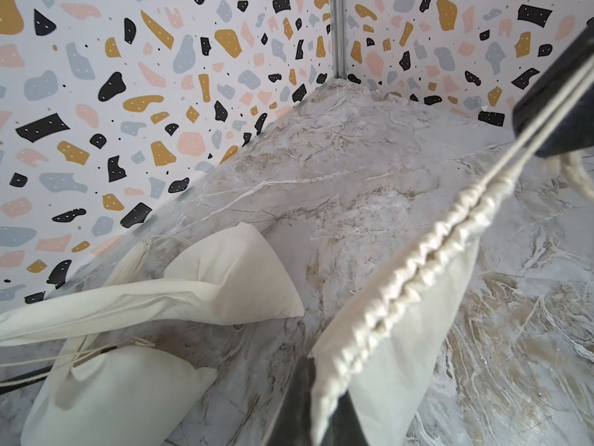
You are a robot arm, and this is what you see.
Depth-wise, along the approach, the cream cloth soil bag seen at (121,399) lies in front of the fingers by nine centimetres.
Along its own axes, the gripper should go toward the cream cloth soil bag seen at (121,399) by nineteen centimetres left and seventeen centimetres down.
